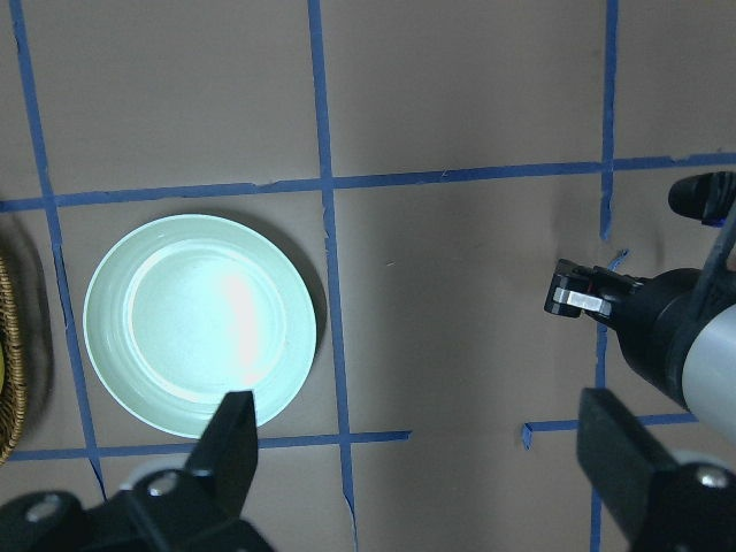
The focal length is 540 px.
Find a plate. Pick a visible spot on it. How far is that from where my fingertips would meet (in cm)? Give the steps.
Where the fingertips would meet: at (415, 404), depth ≈ 15.9 cm
Plate: at (200, 311), depth ≈ 47.6 cm
Forward = object depth - fingertip depth = 47.6 - 15.9 = 31.7 cm
Right of the fingertips ≈ -16.8 cm
Down from the fingertips ≈ -0.6 cm
Straight-line distance = sqrt(forward^2 + right^2 + down^2) = sqrt(31.7^2 + (-16.8)^2 + (-0.6)^2) = 35.9 cm
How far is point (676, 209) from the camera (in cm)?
30.2
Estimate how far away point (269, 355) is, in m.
0.485
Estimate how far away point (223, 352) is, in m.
0.484
